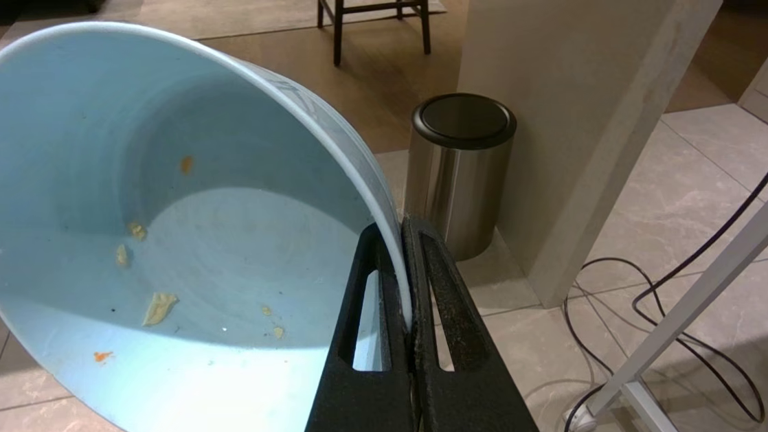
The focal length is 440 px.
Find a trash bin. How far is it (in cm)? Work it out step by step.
Pixel: (463, 122)
Opposite edges: (409, 165), (503, 185)
Size in the image = √((503 - 409)² + (185 - 165)²) = 96 px
True size ≈ 19.2 cm
Distance = focal length · true size / size in the image = 440 · 19.2 / 96 = 88.0 cm
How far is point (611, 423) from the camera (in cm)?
75.5
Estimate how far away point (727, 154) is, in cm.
122.3
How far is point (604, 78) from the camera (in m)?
0.63
